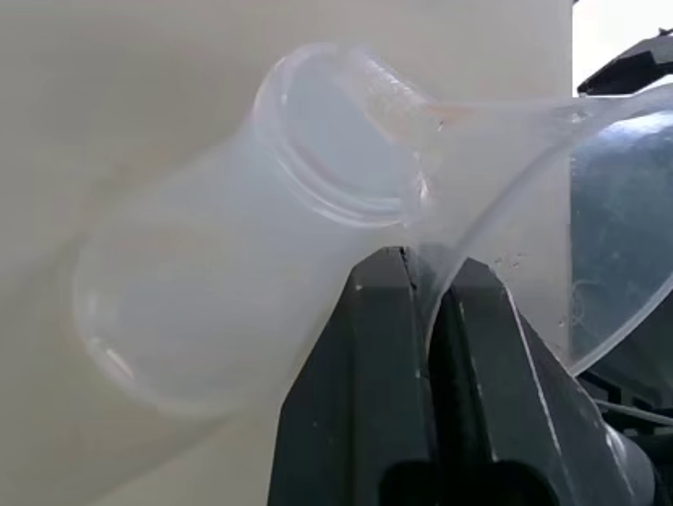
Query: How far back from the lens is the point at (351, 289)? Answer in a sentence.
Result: That's 7.7 cm.
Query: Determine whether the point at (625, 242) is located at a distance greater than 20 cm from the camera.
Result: No.
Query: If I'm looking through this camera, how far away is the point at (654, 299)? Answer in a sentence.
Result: That's 12.2 cm.
